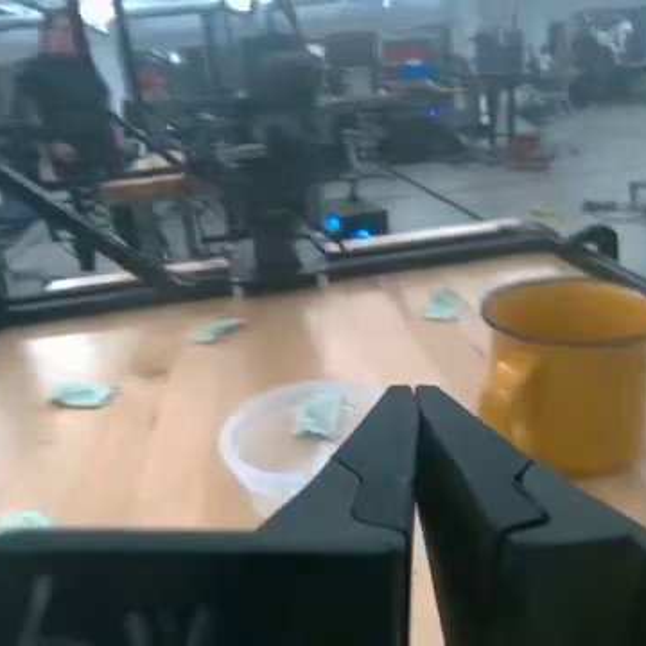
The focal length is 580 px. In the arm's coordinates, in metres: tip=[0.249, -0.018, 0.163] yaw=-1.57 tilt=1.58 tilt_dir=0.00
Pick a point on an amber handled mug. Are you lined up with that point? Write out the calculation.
Amber handled mug: pixel (566, 393)
Spot straight below the gripper: below the picture
Gap right in the picture: about 0.101 m
Gap up in the picture: about 0.202 m
Picture right, in the arm's axes = (cos(yaw), sin(yaw)) = (cos(-1.57), sin(-1.57)) = (0.001, -1.000)
Picture up, in the arm's axes = (-sin(yaw), cos(yaw)) = (1.000, 0.001)
Move = gap right * picture right + gap up * picture up = 0.101 * (0.001, -1.000) + 0.202 * (1.000, 0.001) = (0.202, -0.101) m
New position = tip + move = (0.249, -0.018) + (0.202, -0.101) = (0.451, -0.119) m
Length of the move = sqrt(0.202^2 + (-0.101)^2) = 0.226 m
Lined up (within 0.02 m)? 0.226 >= 0.02, so no
